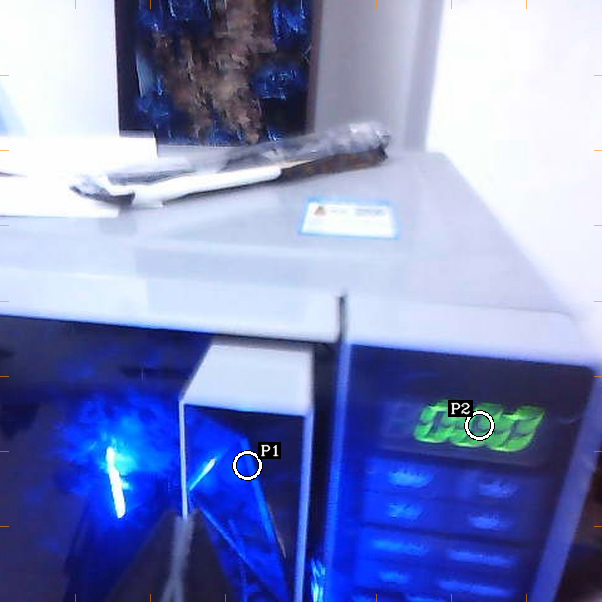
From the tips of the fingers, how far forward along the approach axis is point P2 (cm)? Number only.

7.2

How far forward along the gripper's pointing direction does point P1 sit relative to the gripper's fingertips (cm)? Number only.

5.0

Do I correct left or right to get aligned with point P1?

right

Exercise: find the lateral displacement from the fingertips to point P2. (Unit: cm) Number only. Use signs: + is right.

8.4

